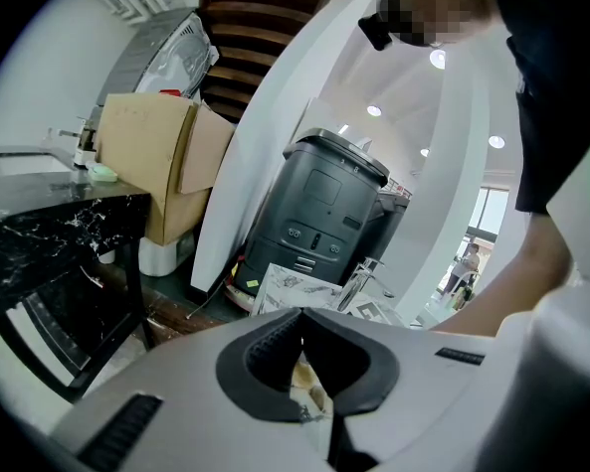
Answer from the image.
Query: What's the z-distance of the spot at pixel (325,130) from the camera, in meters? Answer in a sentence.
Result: From where the picture was taken, the spot at pixel (325,130) is about 0.547 m away.
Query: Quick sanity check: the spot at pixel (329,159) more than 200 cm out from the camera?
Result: No
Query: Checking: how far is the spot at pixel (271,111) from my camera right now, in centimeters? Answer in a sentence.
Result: The camera is separated from the spot at pixel (271,111) by 49.5 cm.
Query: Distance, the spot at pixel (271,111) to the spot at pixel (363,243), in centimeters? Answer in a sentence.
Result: The direct distance between the spot at pixel (271,111) and the spot at pixel (363,243) works out to 101.2 cm.
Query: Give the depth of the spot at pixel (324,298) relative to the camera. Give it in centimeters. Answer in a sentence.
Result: In camera coordinates, the spot at pixel (324,298) has a depth of 42.2 cm.
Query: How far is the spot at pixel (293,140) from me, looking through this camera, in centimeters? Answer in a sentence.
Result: The estimated depth of the spot at pixel (293,140) from the camera is 150.7 cm.
